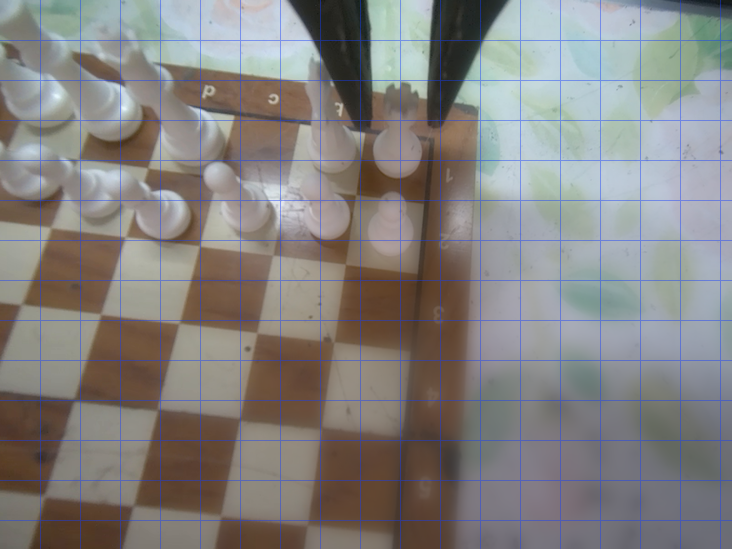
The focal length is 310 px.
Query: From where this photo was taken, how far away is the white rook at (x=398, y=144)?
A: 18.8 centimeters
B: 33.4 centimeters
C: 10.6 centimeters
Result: C
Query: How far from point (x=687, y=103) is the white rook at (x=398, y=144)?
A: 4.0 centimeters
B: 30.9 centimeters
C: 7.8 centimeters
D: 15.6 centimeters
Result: D
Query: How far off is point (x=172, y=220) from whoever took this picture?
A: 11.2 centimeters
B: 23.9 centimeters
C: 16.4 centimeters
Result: A
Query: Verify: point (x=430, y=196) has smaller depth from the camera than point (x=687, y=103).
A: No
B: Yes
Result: B
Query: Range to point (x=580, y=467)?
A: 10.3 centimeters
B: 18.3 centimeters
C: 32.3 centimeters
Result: A
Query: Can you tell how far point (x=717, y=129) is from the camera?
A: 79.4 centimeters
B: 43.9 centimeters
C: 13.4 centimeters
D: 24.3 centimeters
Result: C
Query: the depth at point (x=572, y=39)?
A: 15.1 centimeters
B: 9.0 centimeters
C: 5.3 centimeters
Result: A
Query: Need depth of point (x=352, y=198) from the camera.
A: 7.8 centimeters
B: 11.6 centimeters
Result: B
